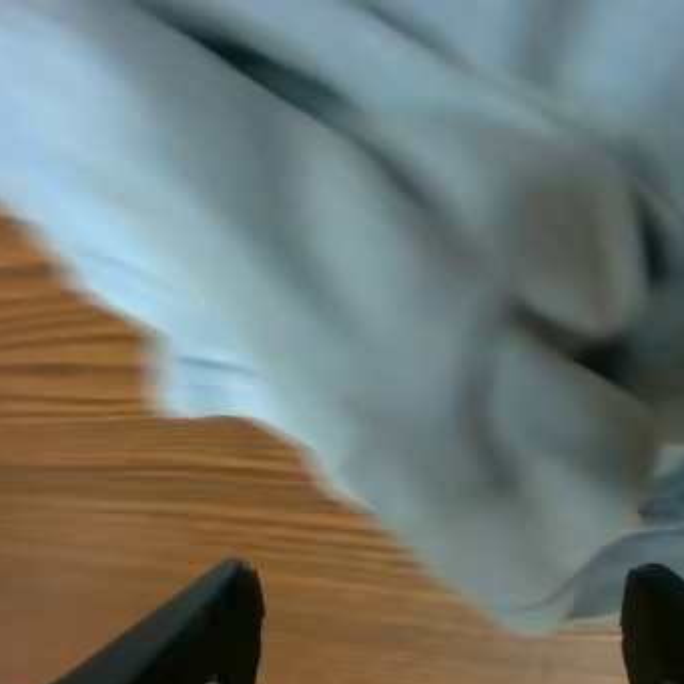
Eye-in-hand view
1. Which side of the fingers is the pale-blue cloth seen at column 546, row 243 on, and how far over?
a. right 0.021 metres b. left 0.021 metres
a. right 0.021 metres
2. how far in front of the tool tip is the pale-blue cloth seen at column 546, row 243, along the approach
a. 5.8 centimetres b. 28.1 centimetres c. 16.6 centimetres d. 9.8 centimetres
a. 5.8 centimetres
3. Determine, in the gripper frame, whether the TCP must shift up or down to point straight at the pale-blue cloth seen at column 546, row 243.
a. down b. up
b. up
